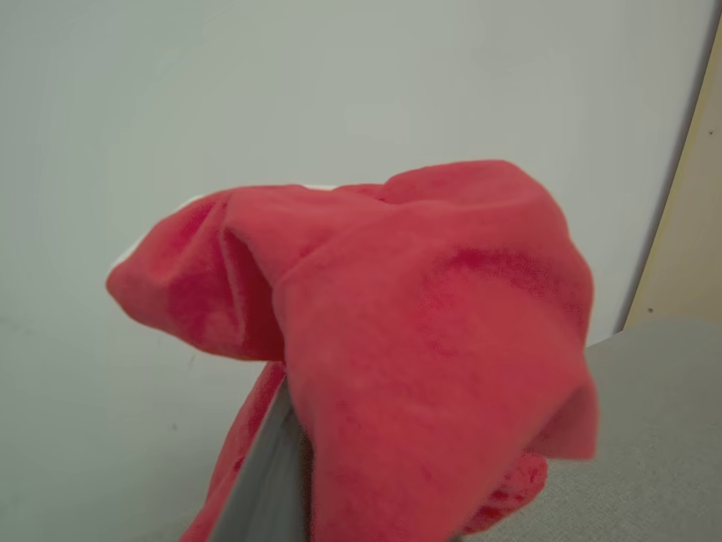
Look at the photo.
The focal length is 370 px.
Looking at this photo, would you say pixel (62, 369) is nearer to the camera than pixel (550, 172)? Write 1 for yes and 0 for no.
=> 1
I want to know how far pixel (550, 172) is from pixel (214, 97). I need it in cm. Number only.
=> 51.7
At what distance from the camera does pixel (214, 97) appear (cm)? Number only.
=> 36.3
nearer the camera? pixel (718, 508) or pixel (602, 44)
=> pixel (718, 508)
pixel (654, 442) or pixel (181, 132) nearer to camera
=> pixel (654, 442)
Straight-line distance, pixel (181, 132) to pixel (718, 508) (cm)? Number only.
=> 52.6
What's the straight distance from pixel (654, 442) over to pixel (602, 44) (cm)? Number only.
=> 59.2
